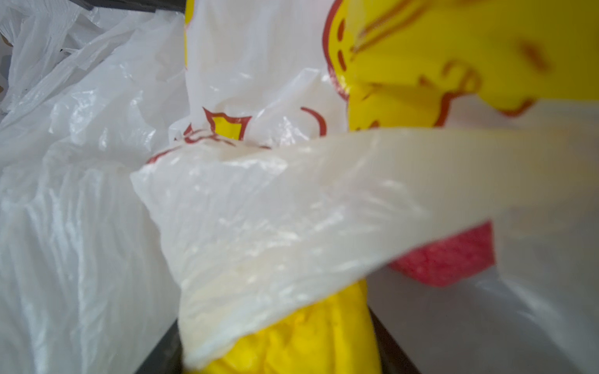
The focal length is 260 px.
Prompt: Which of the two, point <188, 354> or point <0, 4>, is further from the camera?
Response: point <0, 4>

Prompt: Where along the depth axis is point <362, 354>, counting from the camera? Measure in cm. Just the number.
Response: 6.7

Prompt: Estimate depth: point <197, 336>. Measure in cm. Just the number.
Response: 6.7

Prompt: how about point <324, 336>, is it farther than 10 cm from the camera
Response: no

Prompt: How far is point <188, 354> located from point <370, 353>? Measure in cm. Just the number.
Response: 4.6

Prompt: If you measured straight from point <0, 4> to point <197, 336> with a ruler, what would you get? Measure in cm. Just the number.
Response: 48.1

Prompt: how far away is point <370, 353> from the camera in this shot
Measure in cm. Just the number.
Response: 6.8

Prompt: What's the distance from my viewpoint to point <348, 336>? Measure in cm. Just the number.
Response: 6.8

